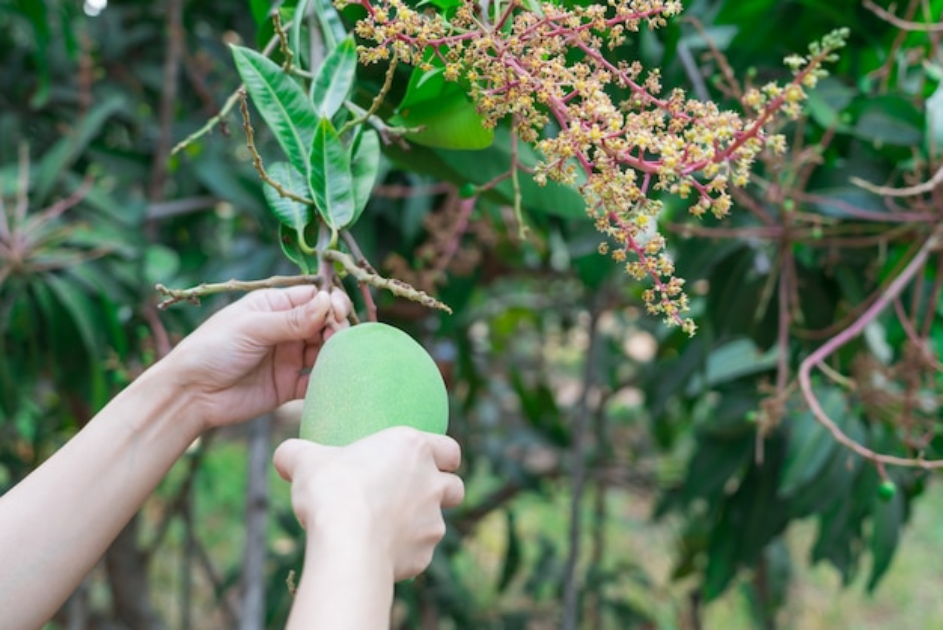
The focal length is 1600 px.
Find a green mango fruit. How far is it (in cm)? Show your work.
Location: (372, 386)
Edges: (305, 398), (440, 374)
Span in the image = √((440 − 305)² + (398 − 374)²) = 137 px
Actual span ≈ 8.1 cm
Depth = focal length × actual span / span in the image = 1600 × 8.1 / 137 = 94.6 cm
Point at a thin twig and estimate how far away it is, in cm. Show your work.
Location: (232, 287)
Edges: (157, 291), (321, 278)
Span in the image = √((321 − 157)² + (291 − 278)²) = 165 px
Actual span ≈ 9.8 cm
Depth = focal length × actual span / span in the image = 1600 × 9.8 / 165 = 95.0 cm
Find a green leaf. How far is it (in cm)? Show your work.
Location: (279, 104)
Edges: (243, 47), (308, 168)
Span in the image = √((308 − 243)² + (168 − 47)²) = 137 px
Actual span ≈ 8.9 cm
Depth = focal length × actual span / span in the image = 1600 × 8.9 / 137 = 103.9 cm
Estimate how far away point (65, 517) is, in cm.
107.3
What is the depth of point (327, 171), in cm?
100.5
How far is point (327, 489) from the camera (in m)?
0.882
